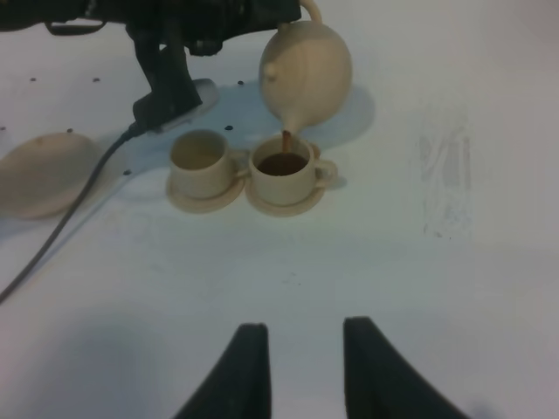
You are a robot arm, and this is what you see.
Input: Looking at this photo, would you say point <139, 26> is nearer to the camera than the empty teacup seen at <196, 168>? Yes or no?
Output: yes
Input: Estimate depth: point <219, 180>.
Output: 41.2 cm
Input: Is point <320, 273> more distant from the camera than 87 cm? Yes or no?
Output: no
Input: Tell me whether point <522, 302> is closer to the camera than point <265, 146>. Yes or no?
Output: yes
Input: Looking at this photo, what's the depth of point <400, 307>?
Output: 35.9 cm
